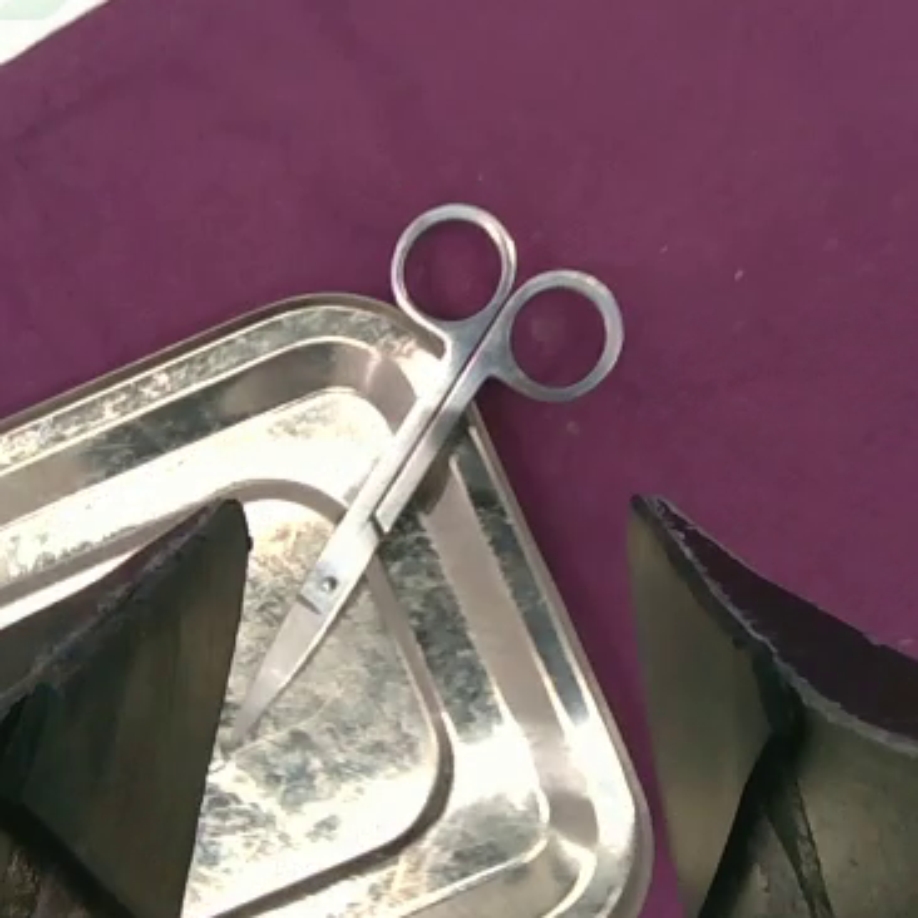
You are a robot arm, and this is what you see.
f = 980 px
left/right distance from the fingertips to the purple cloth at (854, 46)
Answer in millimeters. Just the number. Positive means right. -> +93
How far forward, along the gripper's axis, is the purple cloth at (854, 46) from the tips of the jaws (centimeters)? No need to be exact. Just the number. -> 12
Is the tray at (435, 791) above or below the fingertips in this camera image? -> below
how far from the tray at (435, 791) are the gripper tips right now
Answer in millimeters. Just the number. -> 108
